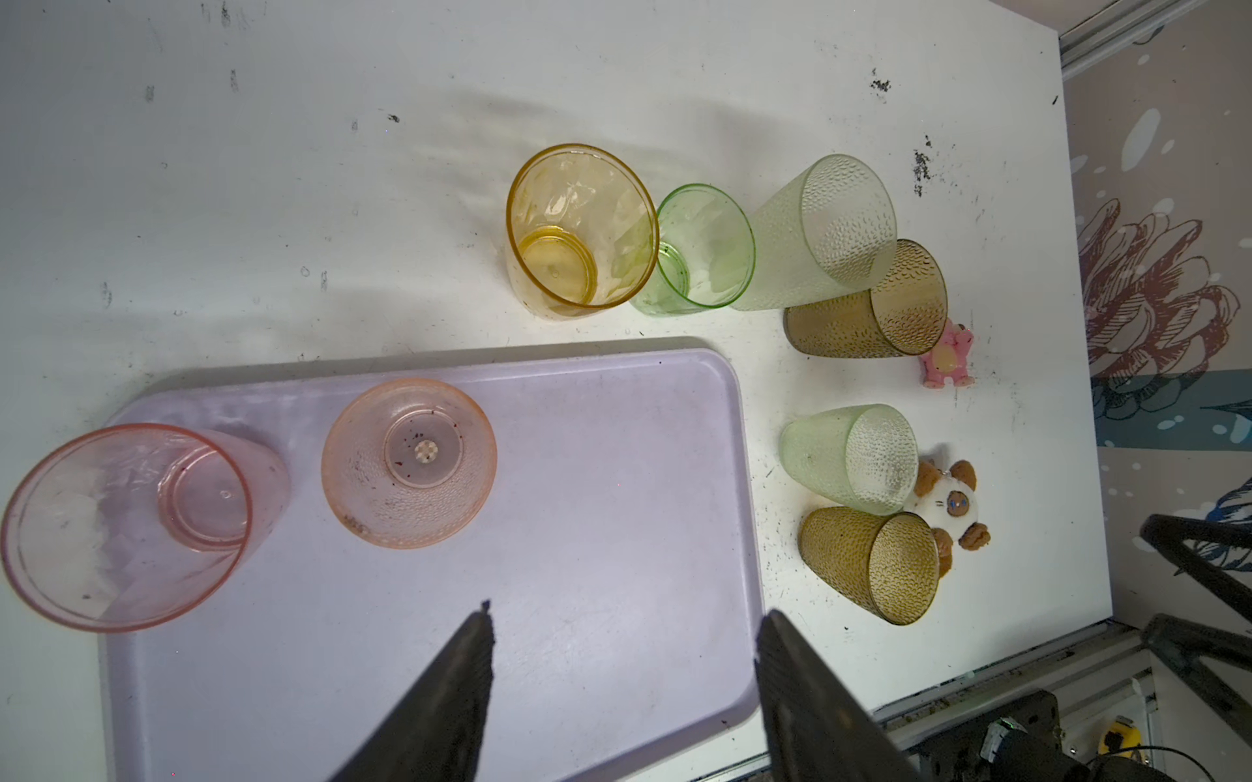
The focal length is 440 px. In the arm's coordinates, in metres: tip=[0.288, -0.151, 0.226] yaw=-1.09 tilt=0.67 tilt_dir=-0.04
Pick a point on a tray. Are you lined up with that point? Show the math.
Tray: pixel (606, 549)
Spot straight below the gripper: (499, 496)
Error right in the picture ≈ 0.074 m
Error up in the picture ≈ -0.039 m
Picture right, in the arm's axes = (cos(yaw), sin(yaw)) = (cos(-1.09), sin(-1.09)) = (0.462, -0.887)
Picture up, in the arm's axes = (-sin(yaw), cos(yaw)) = (0.887, 0.462)
Move = error right · picture right + error up · picture up = 0.074 · (0.462, -0.887) + (-0.039) · (0.887, 0.462) = (0.000, -0.084) m
Goal = tip + move = (0.288, -0.151) + (0.000, -0.084) = (0.288, -0.235) m
Distance to move = √(0.000² + (-0.084)²) = 0.084 m
Lined up (within 0.02 m)? 0.084 ≥ 0.02, so no
